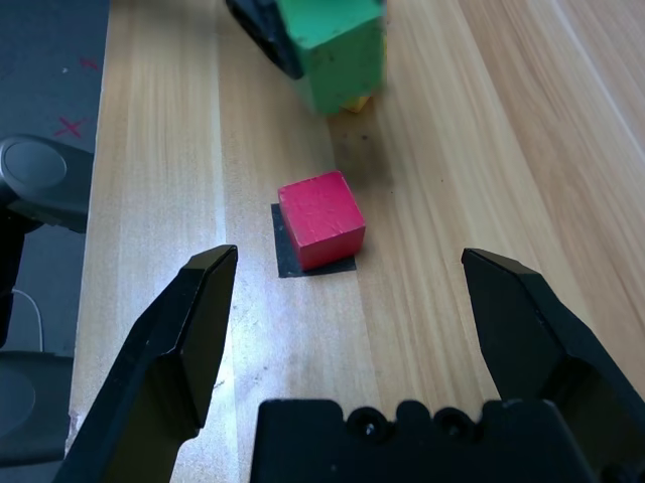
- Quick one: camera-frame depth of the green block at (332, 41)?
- Roughly 6.6 inches.
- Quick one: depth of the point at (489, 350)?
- Roughly 4.3 inches.
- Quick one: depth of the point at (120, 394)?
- Roughly 2.7 inches.
